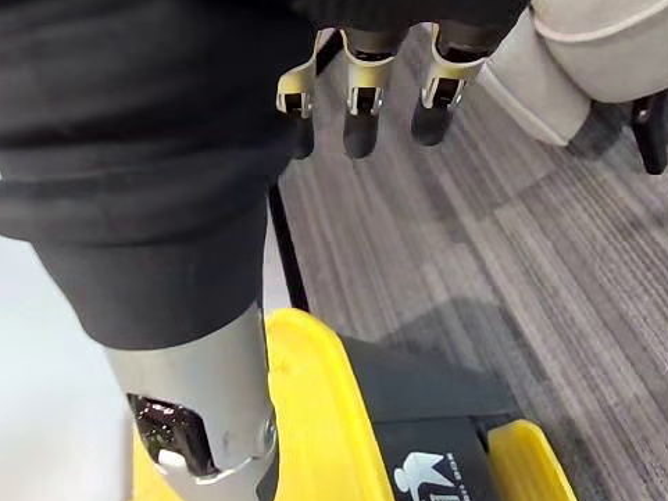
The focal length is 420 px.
[INFO] the point at column 313, row 329 depth (from camera): 318mm
[INFO] depth at the point at column 664, row 138: 563mm
[INFO] the point at column 296, row 96 depth from viewpoint: 132mm
[INFO] farthest of the point at column 372, row 281 and the point at column 265, row 185: the point at column 372, row 281
[INFO] depth at the point at column 461, row 242: 714mm
[INFO] the point at column 131, row 369 z-depth: 65mm
[INFO] Distance (the point at column 372, row 281, the point at column 313, row 329): 506mm
